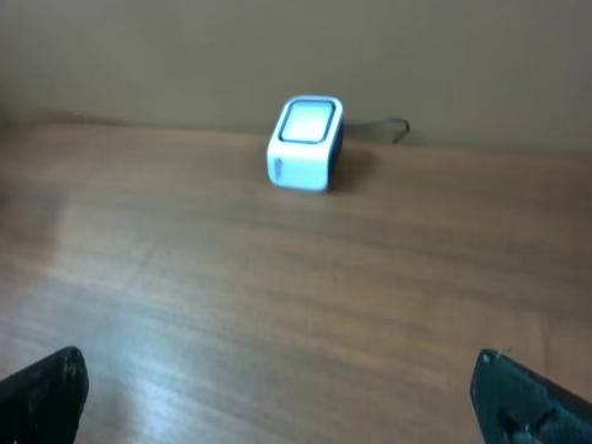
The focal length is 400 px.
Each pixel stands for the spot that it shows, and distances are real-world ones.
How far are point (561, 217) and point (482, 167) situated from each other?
0.13 metres

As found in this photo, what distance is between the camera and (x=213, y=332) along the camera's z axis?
409 mm

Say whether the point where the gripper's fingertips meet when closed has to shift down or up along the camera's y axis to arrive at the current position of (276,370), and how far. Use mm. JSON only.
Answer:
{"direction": "down", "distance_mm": 103}

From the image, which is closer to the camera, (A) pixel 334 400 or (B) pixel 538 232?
(A) pixel 334 400

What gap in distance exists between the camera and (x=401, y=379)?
35.1 cm

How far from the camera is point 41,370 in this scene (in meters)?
0.08

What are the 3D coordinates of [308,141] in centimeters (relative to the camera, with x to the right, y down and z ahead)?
(1.7, -11.0, 54.7)

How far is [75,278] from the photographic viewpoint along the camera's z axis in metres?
0.49

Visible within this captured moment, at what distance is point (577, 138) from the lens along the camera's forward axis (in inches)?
21.99

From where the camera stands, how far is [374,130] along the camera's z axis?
2.140 feet

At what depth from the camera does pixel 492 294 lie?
1.337ft

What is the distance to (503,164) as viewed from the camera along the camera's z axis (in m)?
0.57

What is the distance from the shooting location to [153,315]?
1.427 ft

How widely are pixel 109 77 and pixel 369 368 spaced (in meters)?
0.72

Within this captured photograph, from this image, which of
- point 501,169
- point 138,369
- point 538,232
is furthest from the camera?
point 501,169

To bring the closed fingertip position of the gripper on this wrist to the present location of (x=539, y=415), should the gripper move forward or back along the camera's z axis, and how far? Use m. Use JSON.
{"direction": "back", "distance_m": 0.022}

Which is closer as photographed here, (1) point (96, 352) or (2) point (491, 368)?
(2) point (491, 368)

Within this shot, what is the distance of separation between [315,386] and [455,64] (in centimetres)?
45.5

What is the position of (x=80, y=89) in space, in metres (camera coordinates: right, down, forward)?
(-0.450, -0.277, 0.812)

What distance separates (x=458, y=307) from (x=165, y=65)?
617 mm

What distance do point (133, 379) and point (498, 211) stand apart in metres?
0.45

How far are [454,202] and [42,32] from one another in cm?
81.0

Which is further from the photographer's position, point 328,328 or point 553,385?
point 328,328

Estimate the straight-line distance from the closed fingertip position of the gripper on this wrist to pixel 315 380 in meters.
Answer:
0.28

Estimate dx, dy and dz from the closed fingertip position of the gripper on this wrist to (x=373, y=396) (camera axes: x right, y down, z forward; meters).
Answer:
(0.069, 0.114, 0.247)

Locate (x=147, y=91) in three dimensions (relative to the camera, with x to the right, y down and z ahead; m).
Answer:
(-0.287, -0.251, 0.757)

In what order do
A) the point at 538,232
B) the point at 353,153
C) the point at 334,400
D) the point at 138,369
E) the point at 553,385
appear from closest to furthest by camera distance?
1. the point at 553,385
2. the point at 334,400
3. the point at 138,369
4. the point at 538,232
5. the point at 353,153
